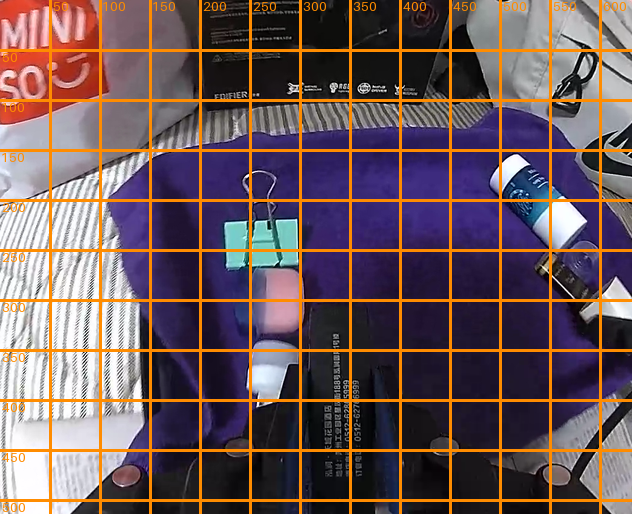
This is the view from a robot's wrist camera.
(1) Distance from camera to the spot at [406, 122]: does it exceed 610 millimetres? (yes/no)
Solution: no
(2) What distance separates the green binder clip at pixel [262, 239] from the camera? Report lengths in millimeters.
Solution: approximately 208 millimetres
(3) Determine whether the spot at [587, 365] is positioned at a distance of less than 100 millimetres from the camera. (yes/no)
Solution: no
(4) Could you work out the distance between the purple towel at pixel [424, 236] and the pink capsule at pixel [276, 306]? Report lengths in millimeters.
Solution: approximately 112 millimetres
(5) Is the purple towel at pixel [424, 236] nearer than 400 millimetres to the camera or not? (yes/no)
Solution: yes
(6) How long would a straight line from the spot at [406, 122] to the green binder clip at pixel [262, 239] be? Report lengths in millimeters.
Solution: approximately 201 millimetres
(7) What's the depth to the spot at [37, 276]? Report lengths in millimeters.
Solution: approximately 207 millimetres
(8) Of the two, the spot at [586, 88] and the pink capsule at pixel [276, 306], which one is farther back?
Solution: the spot at [586, 88]
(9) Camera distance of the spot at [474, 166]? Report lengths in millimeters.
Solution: approximately 269 millimetres
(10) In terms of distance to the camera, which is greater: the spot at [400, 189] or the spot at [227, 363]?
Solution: the spot at [400, 189]
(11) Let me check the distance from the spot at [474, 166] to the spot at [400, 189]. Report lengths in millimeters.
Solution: approximately 69 millimetres
